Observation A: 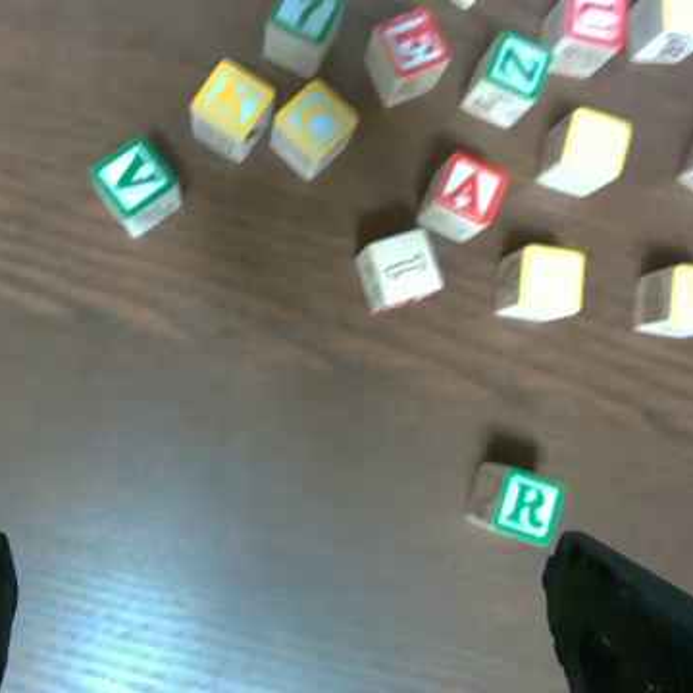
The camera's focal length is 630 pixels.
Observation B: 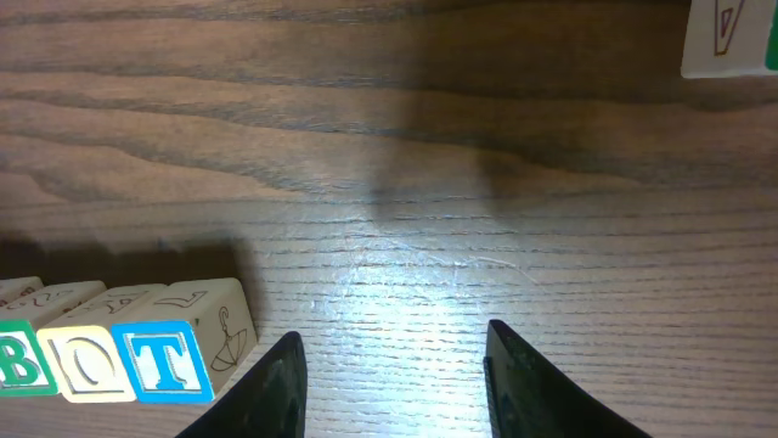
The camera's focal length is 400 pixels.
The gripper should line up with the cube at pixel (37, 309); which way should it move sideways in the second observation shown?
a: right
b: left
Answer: b
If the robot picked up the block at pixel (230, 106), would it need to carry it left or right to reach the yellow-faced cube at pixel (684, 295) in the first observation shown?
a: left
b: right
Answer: b
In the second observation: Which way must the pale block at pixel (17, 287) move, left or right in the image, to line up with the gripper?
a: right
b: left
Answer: a
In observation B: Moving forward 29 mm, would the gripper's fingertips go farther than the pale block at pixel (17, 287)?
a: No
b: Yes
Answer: a
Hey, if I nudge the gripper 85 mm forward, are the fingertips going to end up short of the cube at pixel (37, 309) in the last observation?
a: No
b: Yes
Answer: a
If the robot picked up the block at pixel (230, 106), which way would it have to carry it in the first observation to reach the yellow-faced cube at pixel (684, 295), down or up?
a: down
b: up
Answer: a
